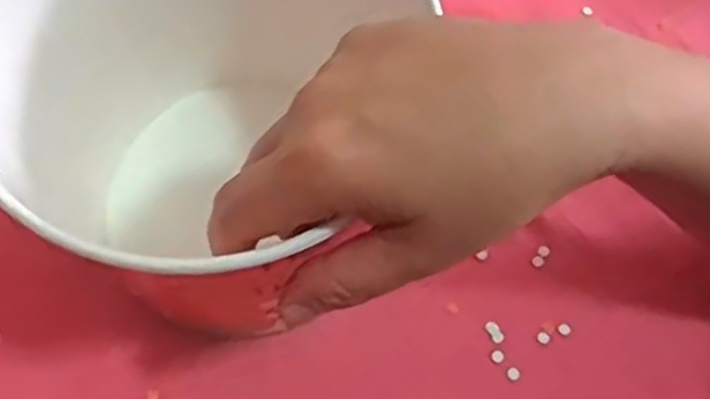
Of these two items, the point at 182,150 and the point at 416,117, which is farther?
the point at 182,150

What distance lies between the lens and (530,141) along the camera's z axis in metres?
0.223

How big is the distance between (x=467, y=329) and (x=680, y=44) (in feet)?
0.663

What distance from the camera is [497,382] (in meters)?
0.362

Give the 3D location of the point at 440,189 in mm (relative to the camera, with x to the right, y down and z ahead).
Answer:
(23, -3, 224)

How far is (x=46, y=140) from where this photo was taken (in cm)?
31.7

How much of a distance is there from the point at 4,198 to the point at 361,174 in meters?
0.111

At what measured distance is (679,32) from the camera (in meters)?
0.443

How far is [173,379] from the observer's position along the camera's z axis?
362 millimetres

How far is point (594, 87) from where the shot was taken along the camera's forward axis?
226 millimetres

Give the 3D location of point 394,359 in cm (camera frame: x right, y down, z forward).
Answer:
(1.8, 7.0, 36.7)

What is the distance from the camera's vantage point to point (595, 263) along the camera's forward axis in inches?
15.03

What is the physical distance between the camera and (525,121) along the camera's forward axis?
0.223 meters

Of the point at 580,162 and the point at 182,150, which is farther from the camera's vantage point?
the point at 182,150

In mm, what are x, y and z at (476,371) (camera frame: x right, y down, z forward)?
(54, 75, 364)

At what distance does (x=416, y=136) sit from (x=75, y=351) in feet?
0.712

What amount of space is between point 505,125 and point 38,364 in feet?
0.805

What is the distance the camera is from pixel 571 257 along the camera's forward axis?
1.262 ft

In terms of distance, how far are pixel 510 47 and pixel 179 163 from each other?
191 millimetres

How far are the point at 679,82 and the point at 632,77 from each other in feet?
0.068
